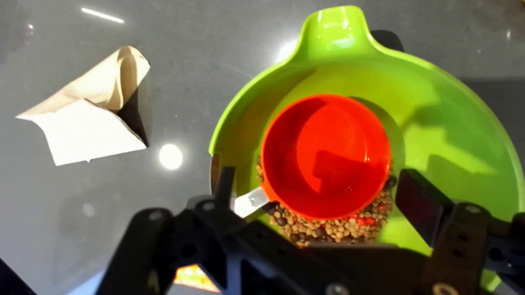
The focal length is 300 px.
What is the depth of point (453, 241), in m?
0.090
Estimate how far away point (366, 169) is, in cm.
24.8
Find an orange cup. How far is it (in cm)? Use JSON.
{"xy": [332, 147], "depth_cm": 25.8}
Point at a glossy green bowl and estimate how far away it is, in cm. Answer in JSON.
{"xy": [434, 94], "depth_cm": 19.2}
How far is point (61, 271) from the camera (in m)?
0.449
